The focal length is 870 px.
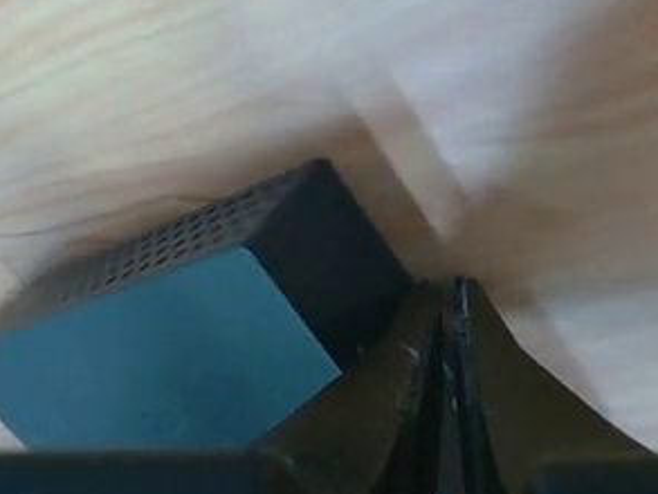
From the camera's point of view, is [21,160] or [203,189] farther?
[21,160]

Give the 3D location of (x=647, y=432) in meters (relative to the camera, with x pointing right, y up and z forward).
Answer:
(0.056, -0.033, 0.150)

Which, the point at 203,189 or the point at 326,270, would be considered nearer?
the point at 326,270

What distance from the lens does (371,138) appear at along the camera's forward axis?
0.457ft

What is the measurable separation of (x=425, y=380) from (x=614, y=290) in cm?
5.1

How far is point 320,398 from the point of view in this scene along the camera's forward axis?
0.095 metres

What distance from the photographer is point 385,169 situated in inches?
5.59

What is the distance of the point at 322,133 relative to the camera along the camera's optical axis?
0.471ft

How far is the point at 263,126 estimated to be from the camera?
149 millimetres

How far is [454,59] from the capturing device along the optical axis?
123 mm

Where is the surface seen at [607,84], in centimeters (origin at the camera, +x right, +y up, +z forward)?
(3.8, 2.2, 11.4)

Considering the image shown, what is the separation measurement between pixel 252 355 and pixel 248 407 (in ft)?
0.040

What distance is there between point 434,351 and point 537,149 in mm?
37

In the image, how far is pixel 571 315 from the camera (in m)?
0.142

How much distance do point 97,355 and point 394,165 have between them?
6.2 centimetres

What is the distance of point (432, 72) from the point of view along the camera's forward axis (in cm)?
12.6

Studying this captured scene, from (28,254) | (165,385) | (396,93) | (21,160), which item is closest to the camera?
(396,93)

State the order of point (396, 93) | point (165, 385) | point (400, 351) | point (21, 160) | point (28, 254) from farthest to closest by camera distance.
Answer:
point (28, 254) > point (21, 160) > point (165, 385) > point (396, 93) > point (400, 351)

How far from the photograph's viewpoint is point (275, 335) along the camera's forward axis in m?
0.138

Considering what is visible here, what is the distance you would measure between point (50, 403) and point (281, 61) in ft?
0.263

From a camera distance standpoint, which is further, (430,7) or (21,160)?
(21,160)

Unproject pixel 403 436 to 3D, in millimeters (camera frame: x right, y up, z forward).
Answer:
(7, -18, 83)
